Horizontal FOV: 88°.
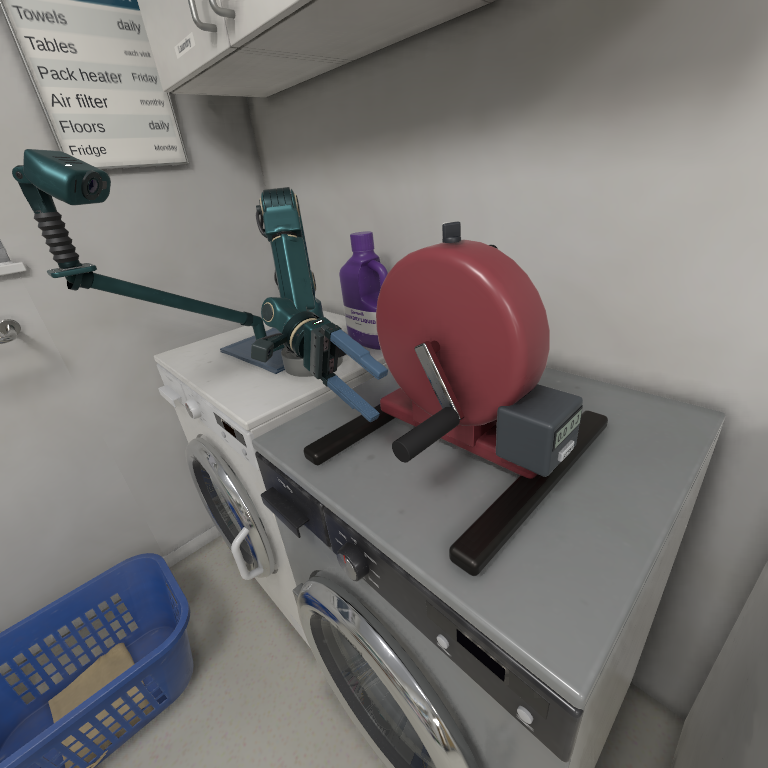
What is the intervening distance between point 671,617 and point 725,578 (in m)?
0.19

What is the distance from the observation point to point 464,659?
45.4 cm

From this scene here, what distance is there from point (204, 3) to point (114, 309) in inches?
31.76

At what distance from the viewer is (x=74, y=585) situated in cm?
132.3

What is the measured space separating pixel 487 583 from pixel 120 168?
1.35 m

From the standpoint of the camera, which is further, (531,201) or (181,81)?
(181,81)

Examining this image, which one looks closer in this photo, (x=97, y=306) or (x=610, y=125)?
(x=610, y=125)

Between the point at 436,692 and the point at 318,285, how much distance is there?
3.870 ft

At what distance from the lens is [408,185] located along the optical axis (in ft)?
3.14

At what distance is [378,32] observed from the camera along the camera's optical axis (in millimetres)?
766

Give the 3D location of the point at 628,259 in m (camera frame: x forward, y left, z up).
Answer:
(0.685, -0.422, 0.215)

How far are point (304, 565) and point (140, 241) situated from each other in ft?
3.44

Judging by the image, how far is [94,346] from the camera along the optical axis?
1180mm

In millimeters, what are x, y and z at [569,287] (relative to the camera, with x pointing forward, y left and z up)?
(775, -362, 188)

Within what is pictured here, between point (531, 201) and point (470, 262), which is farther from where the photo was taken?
point (531, 201)

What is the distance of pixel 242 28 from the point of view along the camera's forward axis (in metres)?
0.72

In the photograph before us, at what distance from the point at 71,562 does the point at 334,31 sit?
164.4 cm

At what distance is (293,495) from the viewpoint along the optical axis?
26.36 inches

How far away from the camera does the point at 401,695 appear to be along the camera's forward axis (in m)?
0.54

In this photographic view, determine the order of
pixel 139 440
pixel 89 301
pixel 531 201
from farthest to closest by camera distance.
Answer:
pixel 139 440 > pixel 89 301 > pixel 531 201

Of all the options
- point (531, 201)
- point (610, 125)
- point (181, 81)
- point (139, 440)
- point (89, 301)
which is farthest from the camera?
point (139, 440)

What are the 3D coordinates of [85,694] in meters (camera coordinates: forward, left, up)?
(1.152, 0.865, -0.900)

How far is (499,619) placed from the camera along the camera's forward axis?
40.0 centimetres
